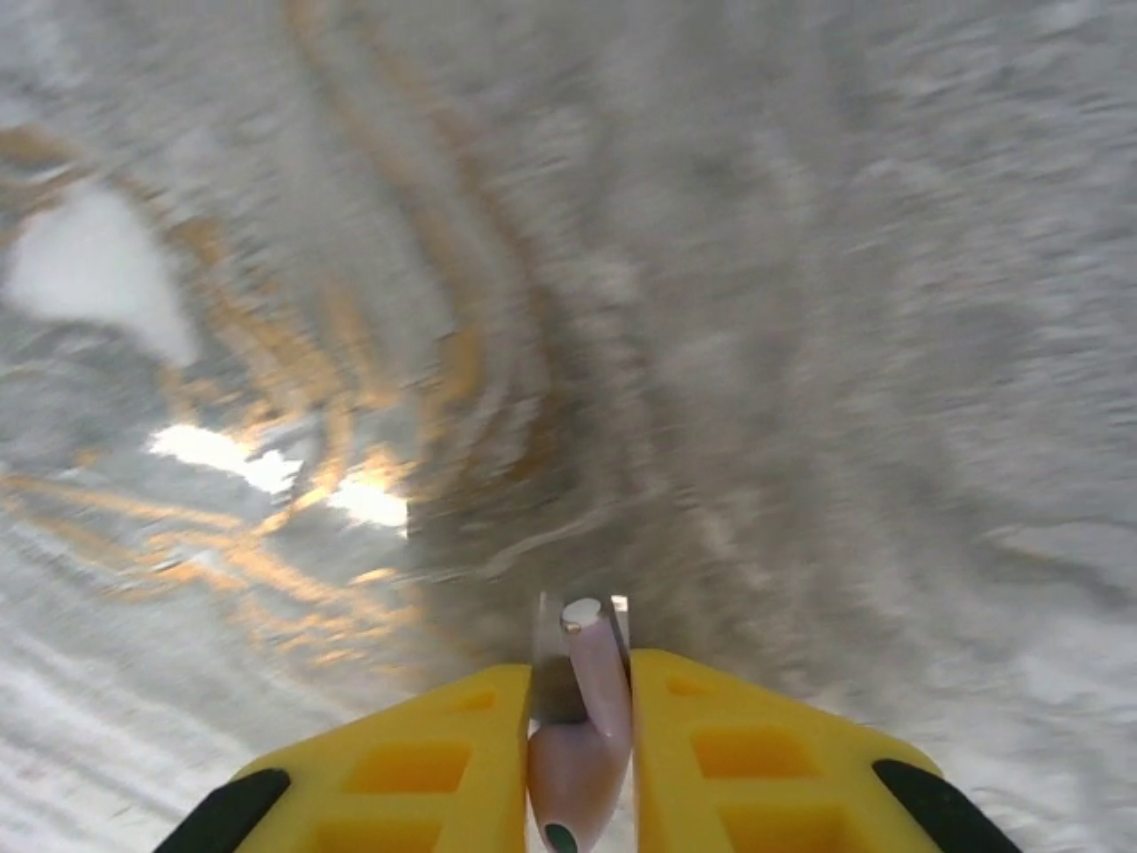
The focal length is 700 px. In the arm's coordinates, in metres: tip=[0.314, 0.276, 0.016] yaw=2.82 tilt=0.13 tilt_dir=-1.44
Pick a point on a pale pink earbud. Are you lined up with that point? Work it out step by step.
Pale pink earbud: at (572, 766)
Where the gripper would land: (578, 690)
Error right in the picture ≈ 0.000 m
Error up in the picture ≈ -0.006 m
Picture right, in the arm's axes = (cos(yaw), sin(yaw)) = (cos(2.82), sin(2.82)) = (-0.949, 0.316)
Picture up, in the arm's axes = (-sin(yaw), cos(yaw)) = (-0.316, -0.949)
Move = error right × picture right + error up × picture up = 0.000 × (-0.949, 0.316) + (-0.006) × (-0.316, -0.949) = (0.002, 0.006) m
Target = tip + move = (0.314, 0.276) + (0.002, 0.006) = (0.316, 0.282) m
Distance to move = √(0.002² + 0.006²) = 0.006 m
Lined up (within 0.02 m)? 0.006 < 0.02, so yes
